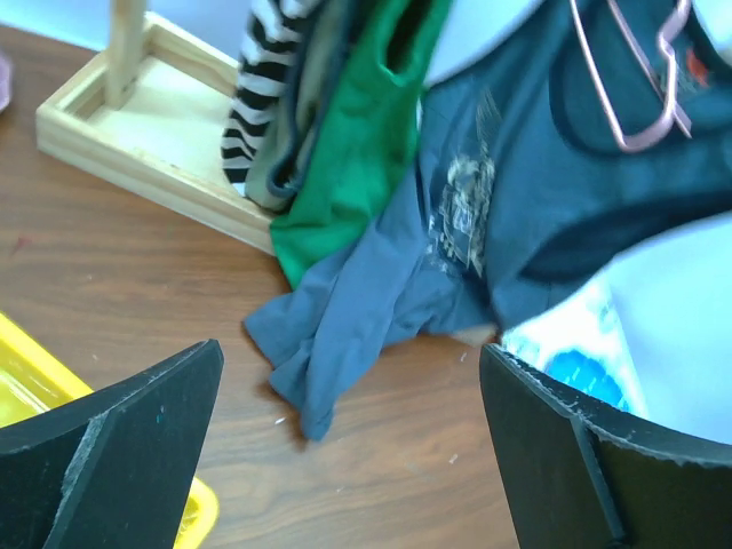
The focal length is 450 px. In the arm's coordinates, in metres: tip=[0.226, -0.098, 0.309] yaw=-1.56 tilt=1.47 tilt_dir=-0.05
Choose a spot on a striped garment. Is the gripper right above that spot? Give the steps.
Striped garment: at (276, 25)
Where the gripper would land: (179, 492)
Gap right in the picture: about -0.040 m, after correcting for the viewing angle (in raw pixels, the point is right of the landing spot)
Gap up in the picture: about 0.290 m
Picture right, in the arm's axes = (cos(yaw), sin(yaw)) = (cos(-1.56), sin(-1.56)) = (0.011, -1.000)
Picture up, in the arm's axes = (-sin(yaw), cos(yaw)) = (1.000, 0.011)
Move = gap right * picture right + gap up * picture up = -0.040 * (0.011, -1.000) + 0.290 * (1.000, 0.011) = (0.290, 0.043) m
New position = tip + move = (0.226, -0.098) + (0.290, 0.043) = (0.516, -0.055) m
Length of the move = sqrt(0.290^2 + 0.043^2) = 0.293 m
Lined up (within 0.02 m)? 0.293 >= 0.02, so no
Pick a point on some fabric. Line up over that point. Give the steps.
Fabric: at (316, 220)
Where the gripper would land: (179, 492)
Gap right in the picture: about 0.066 m
Gap up in the picture: about 0.260 m
Picture right, in the arm's axes = (cos(yaw), sin(yaw)) = (cos(-1.56), sin(-1.56)) = (0.011, -1.000)
Picture up, in the arm's axes = (-sin(yaw), cos(yaw)) = (1.000, 0.011)
Move = gap right * picture right + gap up * picture up = 0.066 * (0.011, -1.000) + 0.260 * (1.000, 0.011) = (0.261, -0.063) m
New position = tip + move = (0.226, -0.098) + (0.261, -0.063) = (0.487, -0.161) m
Length of the move = sqrt(0.261^2 + (-0.063)^2) = 0.268 m
Lined up to begin with (within 0.02 m)? 0.268 >= 0.02, so no
